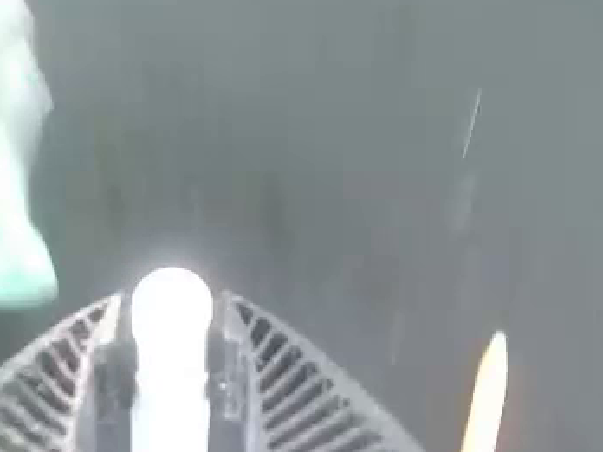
1. camera to point column 458, row 54 distance pls
Report lengths in cm.
32.9cm
2. What is the depth value of point column 583, row 368, in cm?
31.4cm
3. Where along the depth axis is point column 217, row 68, counting from the camera, in cm?
29.9cm
4. distance from point column 307, row 141 to point column 494, row 409, in cm?
12.1cm
5. What's the range from the camera to point column 446, row 234, in cm?
31.1cm
6. Say the depth of point column 356, row 184. Report lengths in cm.
30.5cm
7. How much distance separates the camera from point column 494, row 409, in cm?
29.8cm
